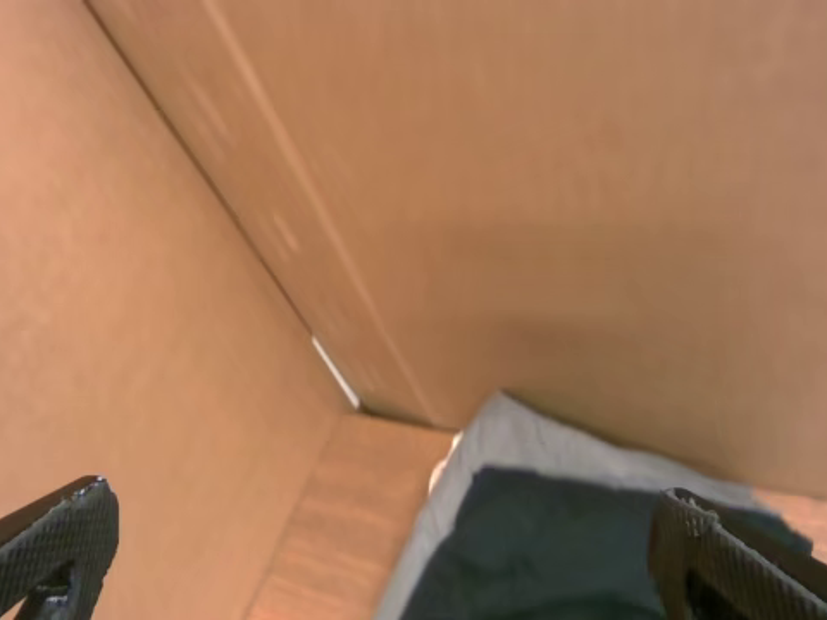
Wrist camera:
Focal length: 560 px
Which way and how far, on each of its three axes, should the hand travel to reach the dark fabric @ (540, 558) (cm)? right: 10.8 centimetres, down: 25.7 centimetres, forward: 20.5 centimetres
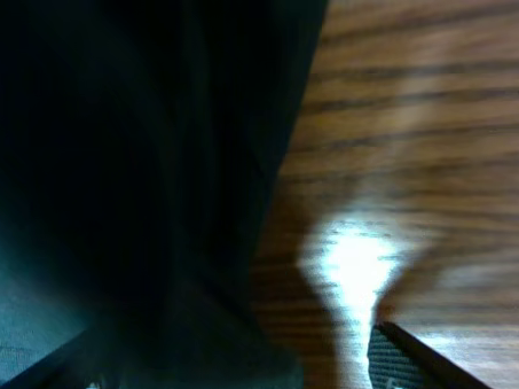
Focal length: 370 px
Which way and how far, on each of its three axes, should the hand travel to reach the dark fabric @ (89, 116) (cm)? left: 3.4 centimetres, up: 5.5 centimetres, forward: 1.0 centimetres
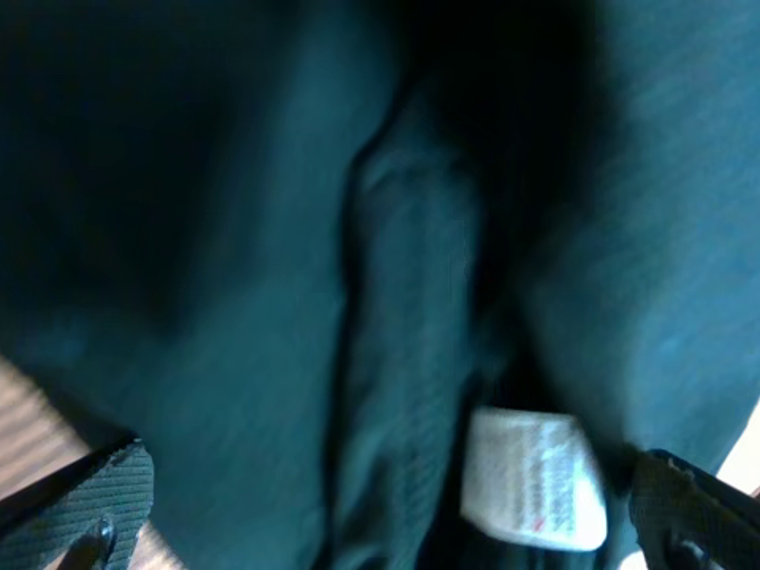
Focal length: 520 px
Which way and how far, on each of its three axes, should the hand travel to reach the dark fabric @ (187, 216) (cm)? left: 3.8 centimetres, up: 4.2 centimetres, forward: 2.2 centimetres
